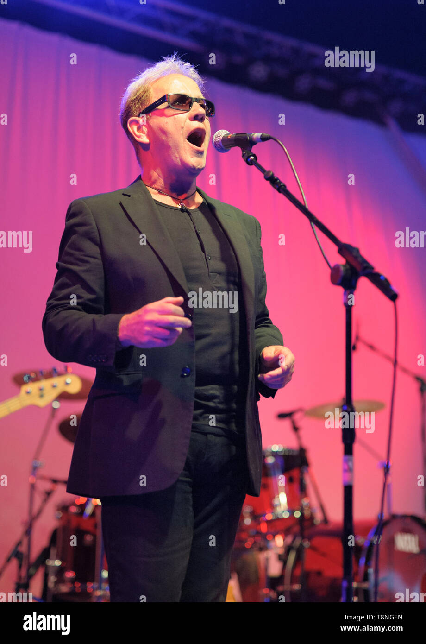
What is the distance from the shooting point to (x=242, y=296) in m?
1.78

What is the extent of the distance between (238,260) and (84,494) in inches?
31.4

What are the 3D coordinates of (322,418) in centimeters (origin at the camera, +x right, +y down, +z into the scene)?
(90, 79, 495)

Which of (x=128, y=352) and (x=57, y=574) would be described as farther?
(x=57, y=574)

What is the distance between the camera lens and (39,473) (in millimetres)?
4523

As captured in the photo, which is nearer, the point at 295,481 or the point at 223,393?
the point at 223,393

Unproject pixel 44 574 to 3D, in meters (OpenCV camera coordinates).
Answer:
(-1.21, 1.82, 4.36)

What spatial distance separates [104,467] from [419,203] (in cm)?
489

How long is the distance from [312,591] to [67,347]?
3.59 metres

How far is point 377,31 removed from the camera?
194 inches

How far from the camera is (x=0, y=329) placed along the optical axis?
4438mm

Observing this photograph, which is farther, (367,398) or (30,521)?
(367,398)

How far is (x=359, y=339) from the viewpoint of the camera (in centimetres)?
521

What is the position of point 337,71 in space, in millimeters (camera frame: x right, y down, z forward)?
(1100, -2206, 5336)

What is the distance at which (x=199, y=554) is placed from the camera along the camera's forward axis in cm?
161

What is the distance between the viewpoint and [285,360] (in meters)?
1.68

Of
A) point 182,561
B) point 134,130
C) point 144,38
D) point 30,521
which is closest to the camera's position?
point 182,561

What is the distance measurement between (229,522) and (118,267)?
2.50 ft

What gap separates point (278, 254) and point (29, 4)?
2.74 m

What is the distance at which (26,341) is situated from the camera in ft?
14.8

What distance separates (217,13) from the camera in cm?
487

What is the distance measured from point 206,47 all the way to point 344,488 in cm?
428

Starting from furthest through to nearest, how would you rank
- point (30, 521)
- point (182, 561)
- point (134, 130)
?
point (30, 521) > point (134, 130) > point (182, 561)
